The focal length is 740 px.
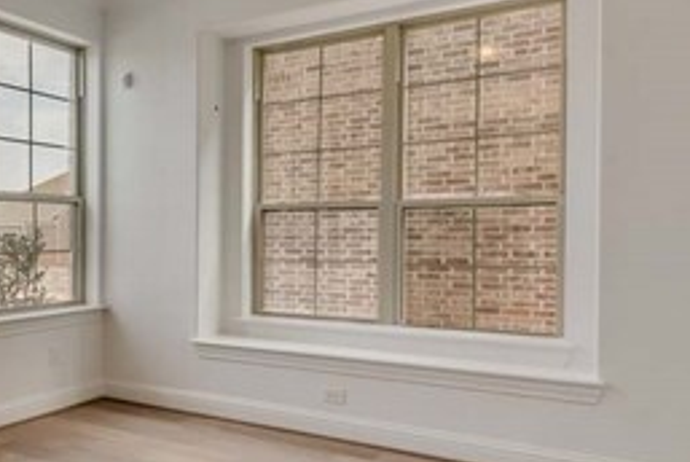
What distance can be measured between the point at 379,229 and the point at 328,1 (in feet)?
4.28

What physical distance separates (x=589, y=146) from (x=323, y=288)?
1.60m

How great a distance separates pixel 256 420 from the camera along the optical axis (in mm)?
4337

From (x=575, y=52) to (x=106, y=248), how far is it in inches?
115

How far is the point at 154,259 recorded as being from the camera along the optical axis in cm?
460

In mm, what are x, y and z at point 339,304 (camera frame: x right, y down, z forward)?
(-70, 434, 4511)

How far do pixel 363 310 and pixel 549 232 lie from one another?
3.48ft

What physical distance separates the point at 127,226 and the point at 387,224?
5.44 feet

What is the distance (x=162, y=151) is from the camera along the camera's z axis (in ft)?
15.0

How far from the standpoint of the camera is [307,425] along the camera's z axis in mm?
4234

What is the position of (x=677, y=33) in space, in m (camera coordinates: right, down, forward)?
(1.32, -0.83, 3.55)

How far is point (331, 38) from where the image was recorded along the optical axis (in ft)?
14.9

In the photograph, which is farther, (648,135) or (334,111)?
(334,111)

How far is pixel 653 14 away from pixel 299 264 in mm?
2187

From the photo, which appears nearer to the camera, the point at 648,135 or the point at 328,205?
the point at 648,135

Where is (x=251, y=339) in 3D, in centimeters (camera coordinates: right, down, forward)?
(-60, 67, 455)

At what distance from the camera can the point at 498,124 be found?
13.6 feet

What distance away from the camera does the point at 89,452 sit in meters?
3.59

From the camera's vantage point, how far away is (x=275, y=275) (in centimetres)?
470

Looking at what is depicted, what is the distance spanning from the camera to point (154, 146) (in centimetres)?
460

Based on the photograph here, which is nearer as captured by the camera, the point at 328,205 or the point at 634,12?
the point at 634,12
